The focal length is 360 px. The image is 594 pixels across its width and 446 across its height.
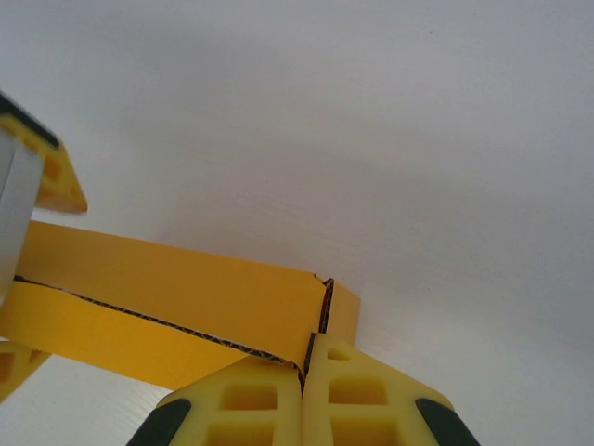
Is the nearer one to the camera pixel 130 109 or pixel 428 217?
pixel 428 217

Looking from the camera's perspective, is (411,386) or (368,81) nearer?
(411,386)

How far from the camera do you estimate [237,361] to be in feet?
0.26

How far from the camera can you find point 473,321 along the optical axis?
0.611ft

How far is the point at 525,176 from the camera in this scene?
0.645 feet

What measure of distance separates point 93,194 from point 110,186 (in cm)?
1.6

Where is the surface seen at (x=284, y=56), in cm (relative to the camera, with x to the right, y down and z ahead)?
(-1.0, -11.8, 25.6)

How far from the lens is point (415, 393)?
0.07m

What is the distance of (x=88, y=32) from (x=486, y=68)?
12.80 inches

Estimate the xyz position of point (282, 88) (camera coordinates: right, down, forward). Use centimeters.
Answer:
(-1.1, -9.2, 25.0)

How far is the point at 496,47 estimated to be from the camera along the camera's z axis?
0.22 meters

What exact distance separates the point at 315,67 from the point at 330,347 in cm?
21.2

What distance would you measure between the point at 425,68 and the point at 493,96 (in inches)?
1.74

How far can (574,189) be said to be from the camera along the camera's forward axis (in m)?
0.19

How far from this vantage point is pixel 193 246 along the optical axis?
23.8 centimetres

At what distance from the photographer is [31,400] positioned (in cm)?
24.2

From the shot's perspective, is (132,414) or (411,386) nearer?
(411,386)

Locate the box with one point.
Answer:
(186, 288)
